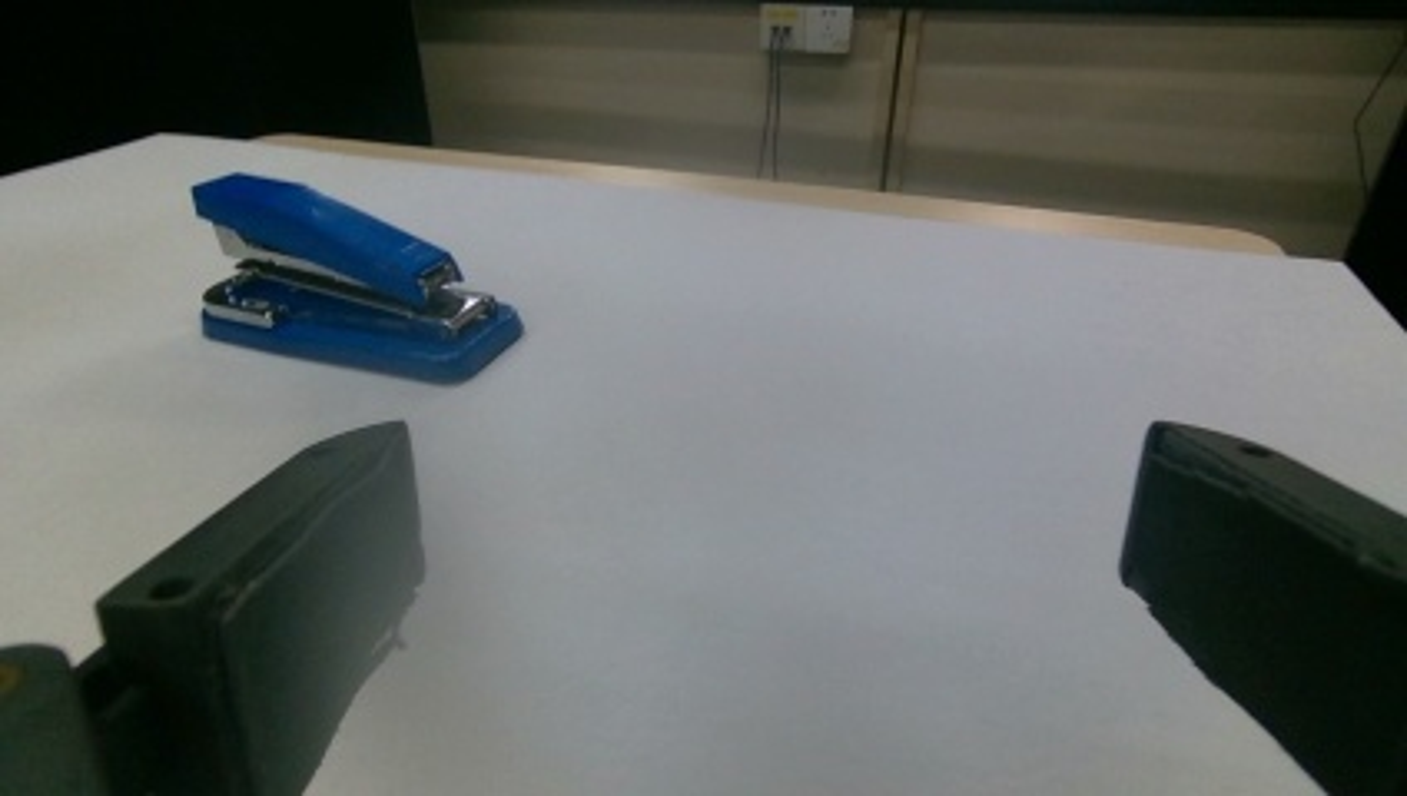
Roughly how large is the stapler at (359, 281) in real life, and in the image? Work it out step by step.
Actual size ≈ 12.0 cm
Endpoints: (234, 258), (512, 310)
Size in pixels = √((512 - 234)² + (310 - 258)²) = 283 px
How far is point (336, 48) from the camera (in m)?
1.095
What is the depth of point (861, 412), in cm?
24.5
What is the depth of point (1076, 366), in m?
0.267
